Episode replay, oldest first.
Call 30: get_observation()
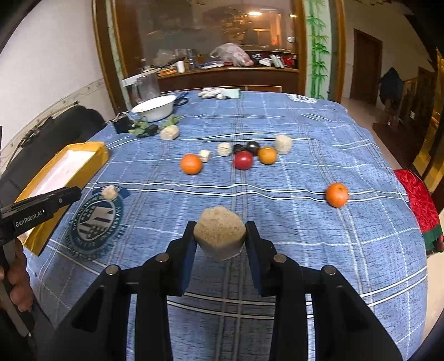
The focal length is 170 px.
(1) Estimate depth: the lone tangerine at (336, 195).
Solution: about 19.0 centimetres
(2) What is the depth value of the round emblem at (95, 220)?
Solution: about 22.3 centimetres
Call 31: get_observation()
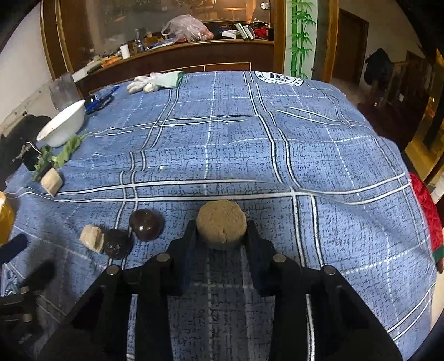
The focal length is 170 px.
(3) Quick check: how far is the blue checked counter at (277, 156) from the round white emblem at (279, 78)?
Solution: about 29.1 centimetres
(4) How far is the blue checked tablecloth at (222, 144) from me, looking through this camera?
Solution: about 18.5 centimetres
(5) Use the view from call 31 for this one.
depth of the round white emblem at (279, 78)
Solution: about 33.7 centimetres
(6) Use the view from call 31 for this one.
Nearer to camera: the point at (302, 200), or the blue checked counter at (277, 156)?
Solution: the point at (302, 200)
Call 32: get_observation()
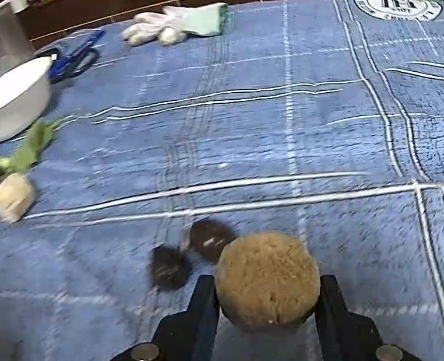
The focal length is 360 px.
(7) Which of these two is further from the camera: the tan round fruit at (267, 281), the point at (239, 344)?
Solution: the point at (239, 344)
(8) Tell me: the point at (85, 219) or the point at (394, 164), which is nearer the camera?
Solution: the point at (394, 164)
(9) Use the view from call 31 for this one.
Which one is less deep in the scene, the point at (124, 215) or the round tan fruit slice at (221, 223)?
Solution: the round tan fruit slice at (221, 223)
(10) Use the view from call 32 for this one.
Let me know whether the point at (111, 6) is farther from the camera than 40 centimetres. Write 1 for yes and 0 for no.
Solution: 1
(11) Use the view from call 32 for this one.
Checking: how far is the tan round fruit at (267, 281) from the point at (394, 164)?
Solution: about 15.3 centimetres
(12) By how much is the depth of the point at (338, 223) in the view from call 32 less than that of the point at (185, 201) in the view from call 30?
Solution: 4.6 centimetres
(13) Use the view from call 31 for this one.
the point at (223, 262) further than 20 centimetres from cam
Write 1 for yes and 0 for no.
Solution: 0
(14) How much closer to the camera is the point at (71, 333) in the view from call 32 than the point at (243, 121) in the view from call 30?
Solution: 22.9 centimetres
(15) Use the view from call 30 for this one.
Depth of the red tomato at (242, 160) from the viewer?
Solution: about 26.6 centimetres
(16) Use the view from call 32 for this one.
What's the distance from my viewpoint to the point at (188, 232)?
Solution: about 21.6 centimetres
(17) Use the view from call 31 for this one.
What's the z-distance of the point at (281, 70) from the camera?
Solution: about 60.5 centimetres
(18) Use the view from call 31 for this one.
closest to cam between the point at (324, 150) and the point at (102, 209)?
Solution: the point at (102, 209)
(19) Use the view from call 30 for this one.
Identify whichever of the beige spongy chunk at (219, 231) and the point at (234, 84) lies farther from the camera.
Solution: the point at (234, 84)
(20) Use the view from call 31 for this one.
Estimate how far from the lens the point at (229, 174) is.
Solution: about 15.7 centimetres
